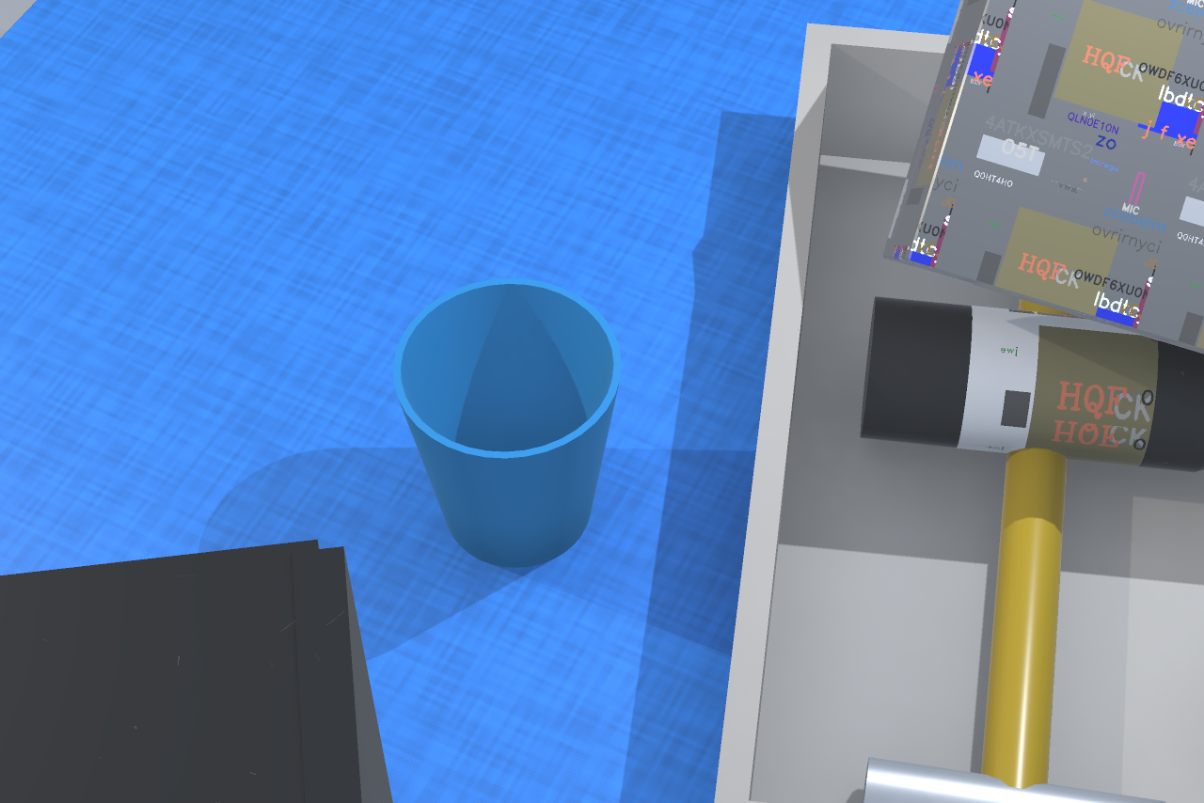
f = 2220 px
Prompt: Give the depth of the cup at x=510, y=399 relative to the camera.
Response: 92.5 cm

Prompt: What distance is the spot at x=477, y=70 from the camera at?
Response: 108.9 cm

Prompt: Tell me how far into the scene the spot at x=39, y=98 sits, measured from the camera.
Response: 108.1 cm

